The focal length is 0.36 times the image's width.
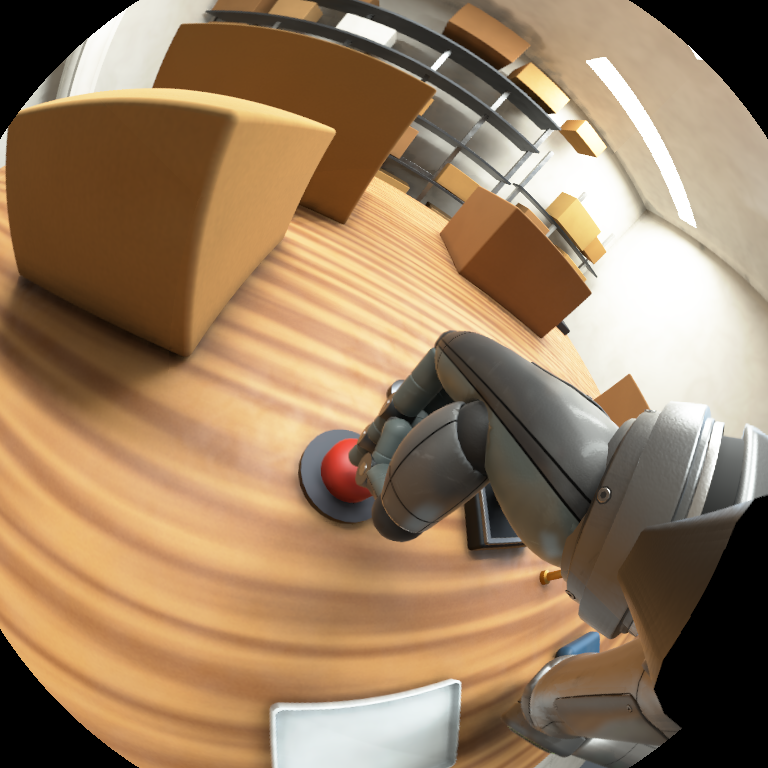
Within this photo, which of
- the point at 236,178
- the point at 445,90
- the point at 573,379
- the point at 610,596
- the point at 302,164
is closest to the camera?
the point at 610,596

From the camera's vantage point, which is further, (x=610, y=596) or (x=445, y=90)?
(x=445, y=90)

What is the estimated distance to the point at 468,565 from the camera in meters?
0.255

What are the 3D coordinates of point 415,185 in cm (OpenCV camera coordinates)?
(37.3, -234.8, 264.7)

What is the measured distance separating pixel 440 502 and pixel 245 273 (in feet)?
1.105

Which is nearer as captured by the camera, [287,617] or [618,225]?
[287,617]

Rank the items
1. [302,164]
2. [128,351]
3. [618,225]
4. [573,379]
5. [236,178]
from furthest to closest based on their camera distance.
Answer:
[618,225] → [573,379] → [302,164] → [128,351] → [236,178]

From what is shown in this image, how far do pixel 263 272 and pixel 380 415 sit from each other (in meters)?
0.311

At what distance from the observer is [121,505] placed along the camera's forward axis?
12.2cm

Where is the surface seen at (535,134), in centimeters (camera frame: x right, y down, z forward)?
(178.6, -294.1, 191.5)

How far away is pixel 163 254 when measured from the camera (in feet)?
0.448

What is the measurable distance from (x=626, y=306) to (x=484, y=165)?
8.230 ft

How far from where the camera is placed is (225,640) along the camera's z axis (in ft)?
0.360

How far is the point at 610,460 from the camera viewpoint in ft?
0.152

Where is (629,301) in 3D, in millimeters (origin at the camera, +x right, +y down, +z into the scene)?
(3211, -1079, 2458)

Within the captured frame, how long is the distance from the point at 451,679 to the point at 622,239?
4964 mm

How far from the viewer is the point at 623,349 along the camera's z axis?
2452 millimetres

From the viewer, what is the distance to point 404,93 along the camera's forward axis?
347mm

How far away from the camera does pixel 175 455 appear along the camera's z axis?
172 mm

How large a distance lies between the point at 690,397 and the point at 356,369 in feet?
11.064

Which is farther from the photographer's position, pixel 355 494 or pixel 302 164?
pixel 302 164

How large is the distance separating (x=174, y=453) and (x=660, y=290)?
13.888 feet

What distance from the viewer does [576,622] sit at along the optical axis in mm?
266
